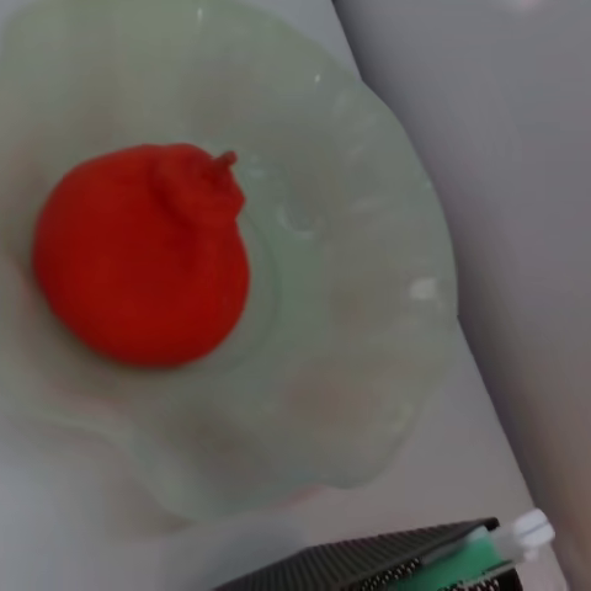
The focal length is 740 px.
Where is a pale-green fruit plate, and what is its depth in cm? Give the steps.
Pixel: (398, 309)
Opposite edges: (73, 425), (328, 54)
Apparent span = sqrt((328 - 73)**2 + (425 - 54)**2) = 450 px
Real span ~ 20.0 cm
Depth = focal length * real span / apparent span = 740 * 20.0 / 450 = 32.9 cm
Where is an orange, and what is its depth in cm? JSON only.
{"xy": [140, 272], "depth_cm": 26.5}
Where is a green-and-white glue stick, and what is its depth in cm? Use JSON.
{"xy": [496, 547], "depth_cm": 21.7}
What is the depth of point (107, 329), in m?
0.266
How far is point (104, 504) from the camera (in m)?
0.278
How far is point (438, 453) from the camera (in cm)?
36.8
